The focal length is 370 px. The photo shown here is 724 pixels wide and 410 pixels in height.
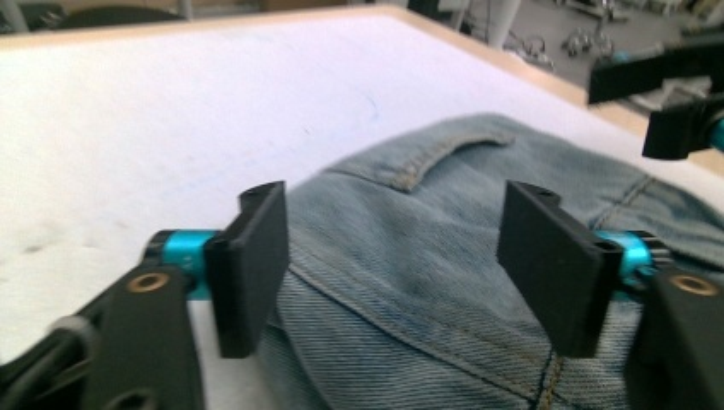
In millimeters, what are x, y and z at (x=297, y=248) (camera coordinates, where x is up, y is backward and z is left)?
(-14, -121, 21)

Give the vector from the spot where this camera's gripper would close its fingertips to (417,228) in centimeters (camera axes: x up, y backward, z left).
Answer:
(0.0, -1.1, -0.9)

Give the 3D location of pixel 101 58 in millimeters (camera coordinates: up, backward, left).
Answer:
(111, -280, 199)

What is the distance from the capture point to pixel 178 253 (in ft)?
0.246

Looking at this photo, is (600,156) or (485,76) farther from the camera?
(485,76)

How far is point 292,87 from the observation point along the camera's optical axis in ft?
0.967

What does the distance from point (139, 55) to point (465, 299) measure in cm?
31.5

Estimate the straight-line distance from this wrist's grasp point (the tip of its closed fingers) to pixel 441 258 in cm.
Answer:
1.8

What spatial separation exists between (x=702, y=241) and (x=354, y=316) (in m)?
0.137

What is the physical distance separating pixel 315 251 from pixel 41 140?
187 mm

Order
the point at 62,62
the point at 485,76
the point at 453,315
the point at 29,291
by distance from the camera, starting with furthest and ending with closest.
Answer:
the point at 485,76 → the point at 62,62 → the point at 29,291 → the point at 453,315

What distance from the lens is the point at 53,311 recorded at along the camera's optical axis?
5.35 inches

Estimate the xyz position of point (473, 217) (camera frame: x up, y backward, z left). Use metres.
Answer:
(-0.005, -0.137, -0.041)

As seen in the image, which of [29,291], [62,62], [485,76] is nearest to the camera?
[29,291]

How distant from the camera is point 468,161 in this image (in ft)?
0.573

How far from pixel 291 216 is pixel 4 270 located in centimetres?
11.7

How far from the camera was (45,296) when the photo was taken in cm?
14.0

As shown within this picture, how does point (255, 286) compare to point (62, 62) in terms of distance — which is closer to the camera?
point (255, 286)

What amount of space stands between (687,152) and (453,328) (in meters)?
0.135

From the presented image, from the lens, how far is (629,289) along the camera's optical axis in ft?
0.218

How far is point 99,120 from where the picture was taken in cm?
22.4

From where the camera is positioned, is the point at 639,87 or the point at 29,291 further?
the point at 639,87

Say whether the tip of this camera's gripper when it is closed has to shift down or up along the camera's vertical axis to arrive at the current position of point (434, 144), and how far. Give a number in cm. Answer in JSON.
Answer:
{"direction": "up", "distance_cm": 3.5}

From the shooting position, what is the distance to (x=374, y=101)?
0.303m

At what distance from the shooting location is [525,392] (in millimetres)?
88

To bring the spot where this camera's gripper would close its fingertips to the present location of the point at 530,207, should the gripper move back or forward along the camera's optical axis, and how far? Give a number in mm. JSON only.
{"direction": "back", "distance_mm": 28}
